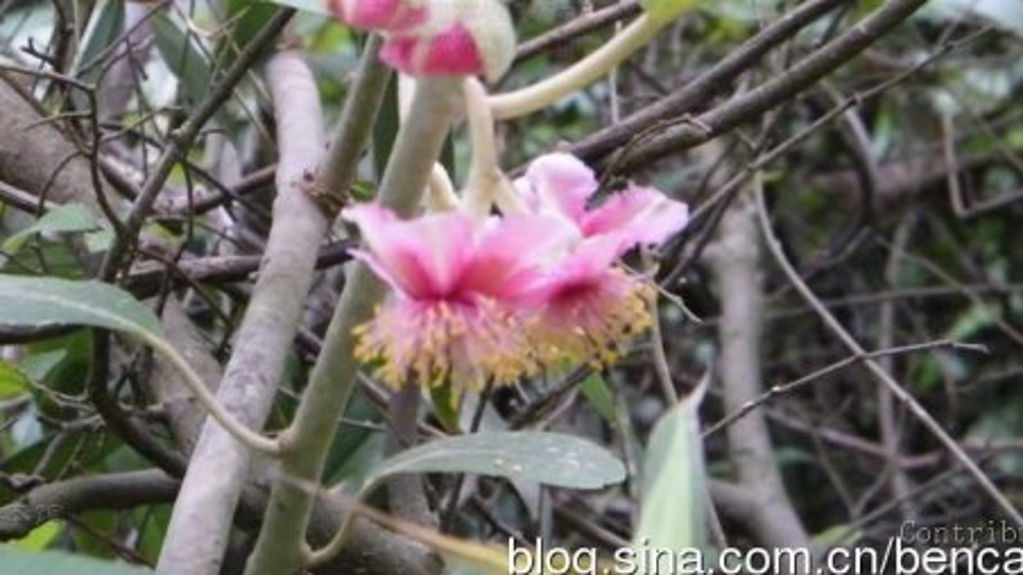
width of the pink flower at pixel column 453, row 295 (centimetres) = 4.0
